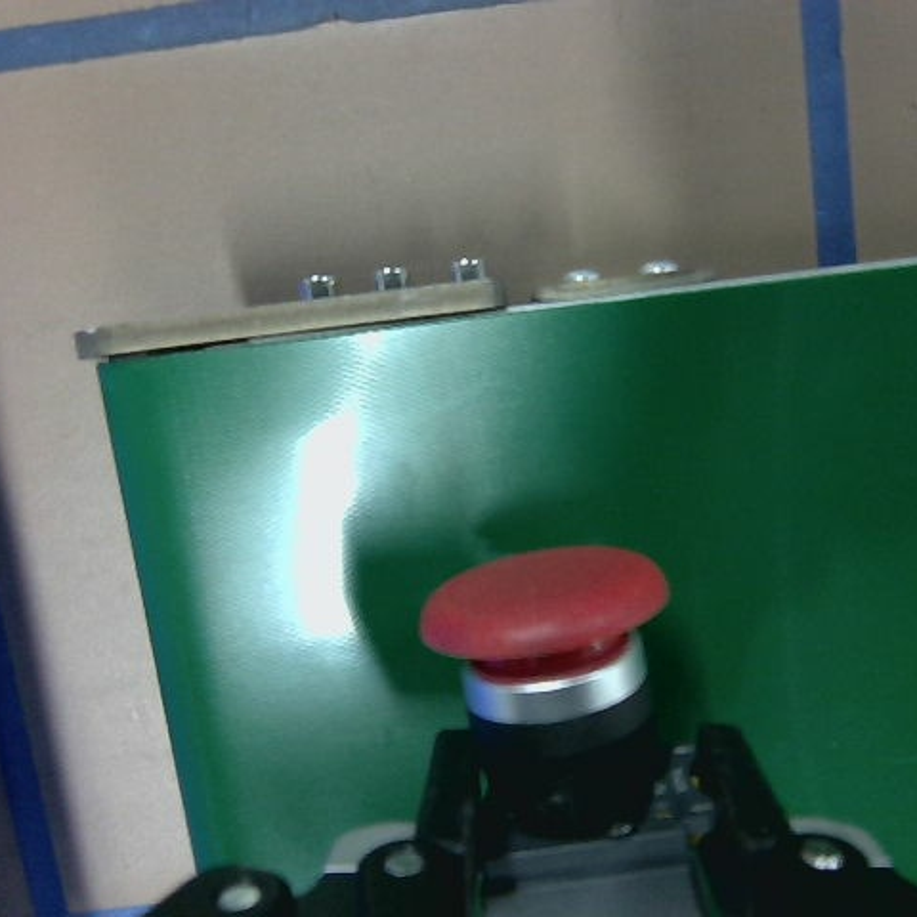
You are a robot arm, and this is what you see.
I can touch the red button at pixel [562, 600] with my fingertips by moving 0.7 centimetres to the left, 3.7 centimetres up and 1.4 centimetres back.
